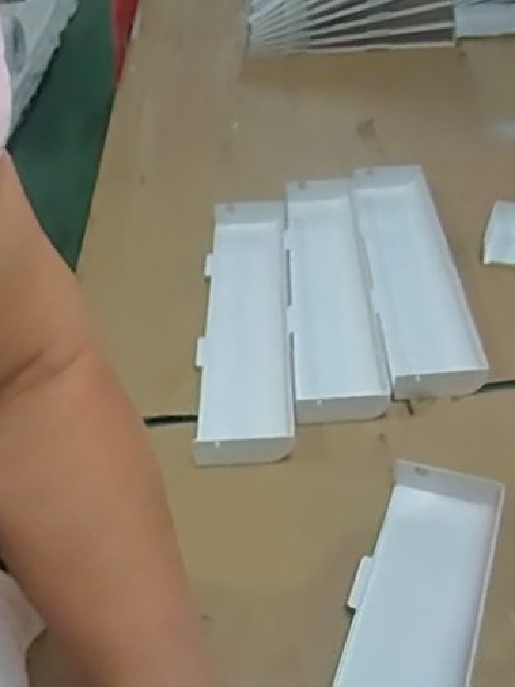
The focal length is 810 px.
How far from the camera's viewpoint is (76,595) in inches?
14.14

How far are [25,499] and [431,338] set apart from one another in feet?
1.318

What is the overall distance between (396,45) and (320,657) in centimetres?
93.3

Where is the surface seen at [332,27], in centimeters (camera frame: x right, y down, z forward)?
(11.4, -48.2, 117.6)

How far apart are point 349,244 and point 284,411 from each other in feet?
0.887

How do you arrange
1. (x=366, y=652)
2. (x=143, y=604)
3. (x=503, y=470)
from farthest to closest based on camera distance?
(x=503, y=470)
(x=366, y=652)
(x=143, y=604)

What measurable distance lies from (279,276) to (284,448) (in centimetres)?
20.5

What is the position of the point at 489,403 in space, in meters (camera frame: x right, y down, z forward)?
(0.183, 0.045, 0.635)

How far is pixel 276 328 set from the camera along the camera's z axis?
2.328 ft

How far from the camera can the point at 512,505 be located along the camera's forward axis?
1.868 ft

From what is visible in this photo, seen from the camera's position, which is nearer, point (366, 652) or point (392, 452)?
point (366, 652)

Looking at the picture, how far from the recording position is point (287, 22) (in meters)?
1.192

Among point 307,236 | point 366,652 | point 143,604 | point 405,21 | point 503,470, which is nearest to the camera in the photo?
point 143,604

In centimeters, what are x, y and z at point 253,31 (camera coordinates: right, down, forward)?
(-0.6, -49.4, 122.8)

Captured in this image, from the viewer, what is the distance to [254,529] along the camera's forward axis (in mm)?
590

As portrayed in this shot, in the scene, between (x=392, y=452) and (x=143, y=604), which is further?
(x=392, y=452)

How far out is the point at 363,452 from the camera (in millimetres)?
621

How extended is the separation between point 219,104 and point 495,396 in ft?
2.069

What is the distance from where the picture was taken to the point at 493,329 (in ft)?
2.266

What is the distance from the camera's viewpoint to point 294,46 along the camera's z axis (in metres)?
1.210

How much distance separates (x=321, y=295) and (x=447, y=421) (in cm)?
18.9

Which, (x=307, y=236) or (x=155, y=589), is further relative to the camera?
(x=307, y=236)

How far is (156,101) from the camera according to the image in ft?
3.699
